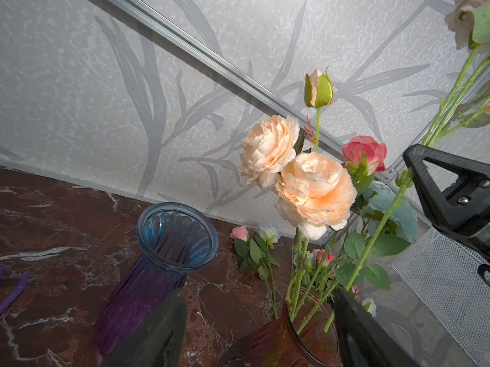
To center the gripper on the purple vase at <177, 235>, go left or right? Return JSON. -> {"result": "left"}
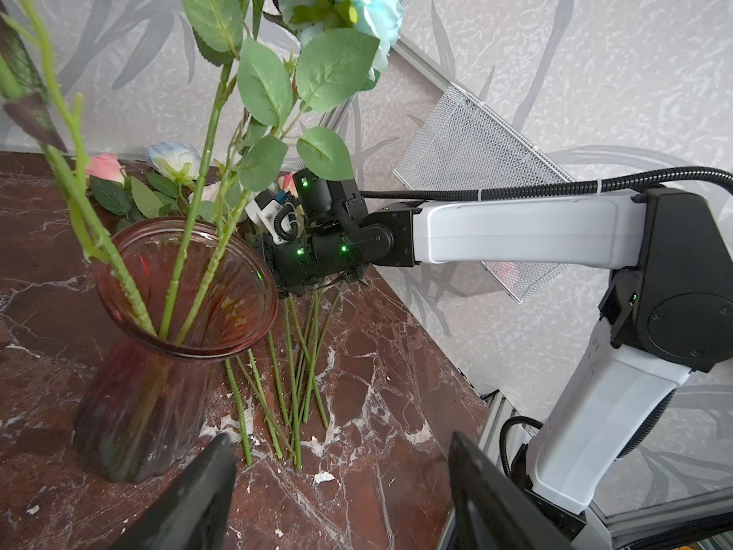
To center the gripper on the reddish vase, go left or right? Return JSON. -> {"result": "left"}
